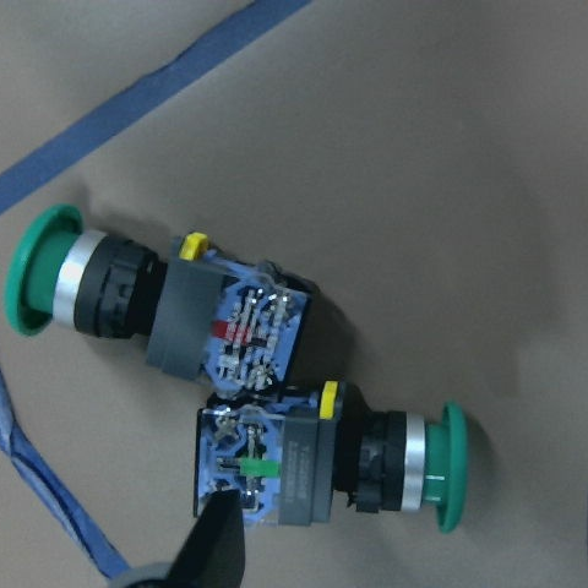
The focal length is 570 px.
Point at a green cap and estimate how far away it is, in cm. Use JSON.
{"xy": [41, 251], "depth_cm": 15.0}
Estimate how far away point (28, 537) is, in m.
0.191
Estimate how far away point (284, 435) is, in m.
0.159
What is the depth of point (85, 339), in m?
0.183
